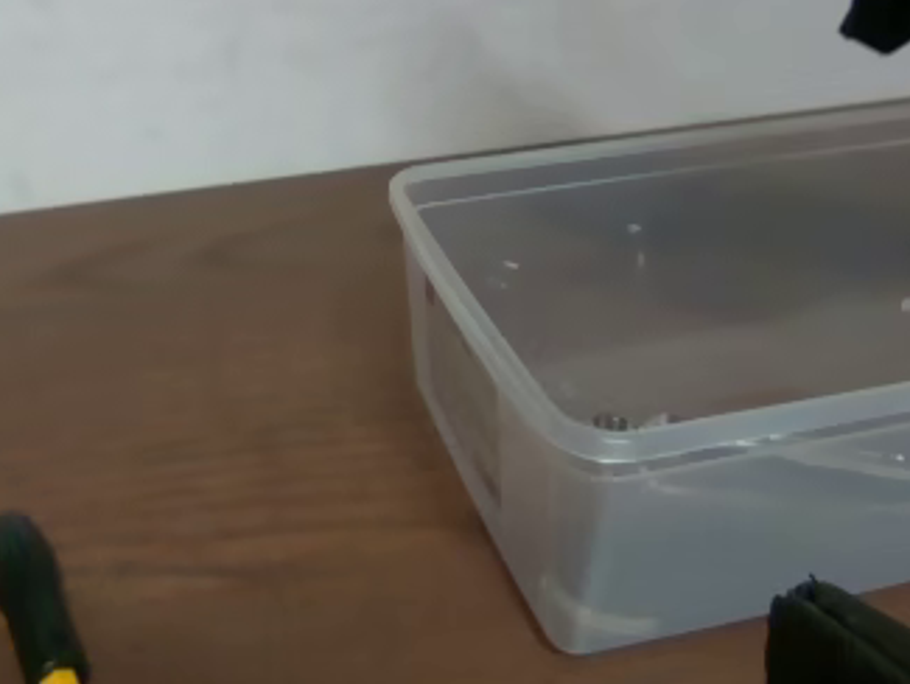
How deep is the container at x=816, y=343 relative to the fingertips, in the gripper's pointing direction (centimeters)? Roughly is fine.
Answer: 30 centimeters.
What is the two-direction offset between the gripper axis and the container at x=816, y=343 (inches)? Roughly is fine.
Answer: 9 inches right, then 5 inches down.
